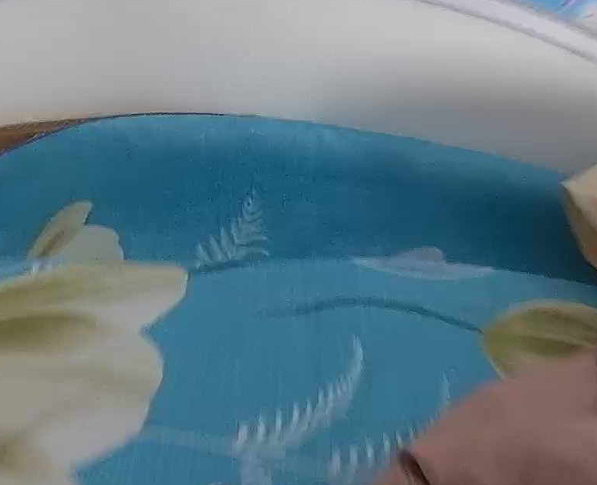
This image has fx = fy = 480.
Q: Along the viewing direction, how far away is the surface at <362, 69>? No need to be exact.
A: 11 in.
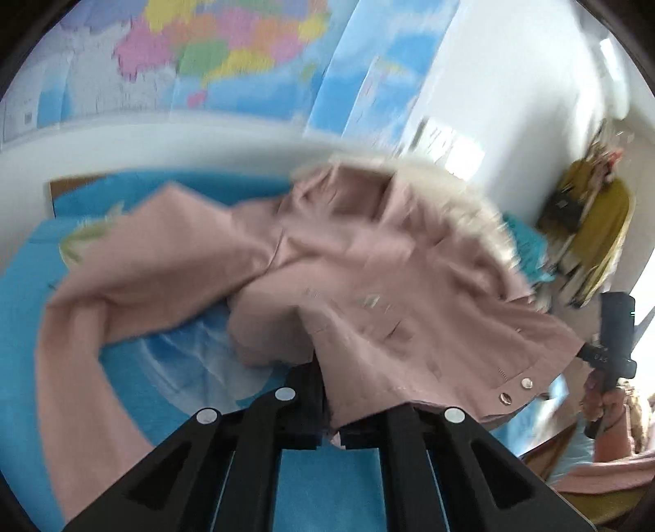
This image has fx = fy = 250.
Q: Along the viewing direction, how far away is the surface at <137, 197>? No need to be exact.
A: 13 in.
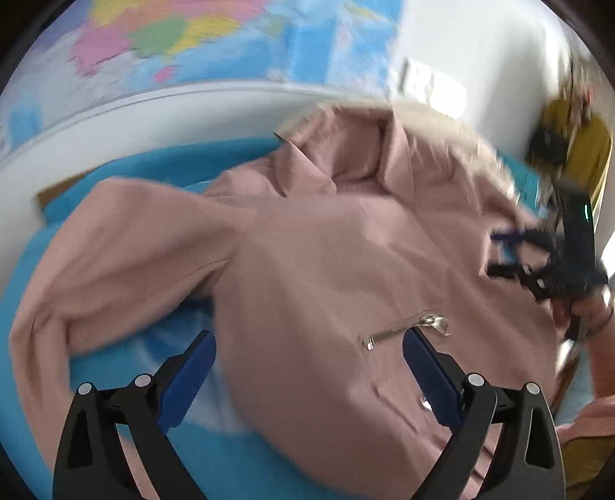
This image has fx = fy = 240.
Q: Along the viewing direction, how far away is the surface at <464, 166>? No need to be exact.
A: 13 in.
